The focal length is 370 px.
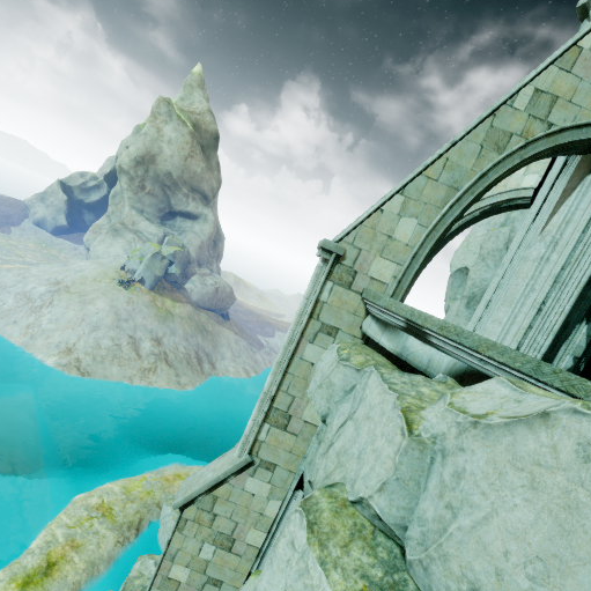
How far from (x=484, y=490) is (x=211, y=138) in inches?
2143

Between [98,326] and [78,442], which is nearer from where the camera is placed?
[78,442]

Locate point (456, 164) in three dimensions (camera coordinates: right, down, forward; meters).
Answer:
(2.93, -2.38, 7.30)

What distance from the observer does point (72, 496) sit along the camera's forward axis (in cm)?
1737

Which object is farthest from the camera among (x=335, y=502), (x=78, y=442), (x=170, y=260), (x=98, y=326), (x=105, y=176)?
(x=105, y=176)

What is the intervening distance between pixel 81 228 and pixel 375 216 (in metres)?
62.7

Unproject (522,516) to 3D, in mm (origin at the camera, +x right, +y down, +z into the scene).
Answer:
(1427, 1406, 2347)

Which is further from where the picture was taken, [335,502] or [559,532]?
[335,502]

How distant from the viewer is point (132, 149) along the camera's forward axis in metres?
45.7

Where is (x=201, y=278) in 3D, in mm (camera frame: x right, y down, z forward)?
(-11781, -2038, 45548)

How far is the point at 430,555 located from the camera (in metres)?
2.85

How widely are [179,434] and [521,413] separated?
33.4m

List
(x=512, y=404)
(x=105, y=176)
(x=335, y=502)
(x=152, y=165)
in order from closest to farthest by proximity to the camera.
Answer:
(x=512, y=404)
(x=335, y=502)
(x=152, y=165)
(x=105, y=176)

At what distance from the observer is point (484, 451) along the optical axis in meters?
2.78

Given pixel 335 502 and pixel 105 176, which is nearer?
pixel 335 502

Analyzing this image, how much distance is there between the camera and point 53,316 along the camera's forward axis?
102 ft

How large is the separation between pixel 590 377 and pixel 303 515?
17485mm

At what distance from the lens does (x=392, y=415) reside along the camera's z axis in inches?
148

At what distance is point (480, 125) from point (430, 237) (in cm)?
212

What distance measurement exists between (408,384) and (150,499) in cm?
1965

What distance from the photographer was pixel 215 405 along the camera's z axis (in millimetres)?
35234

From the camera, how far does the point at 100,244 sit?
41.4m

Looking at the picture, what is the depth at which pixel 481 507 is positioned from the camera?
262 cm
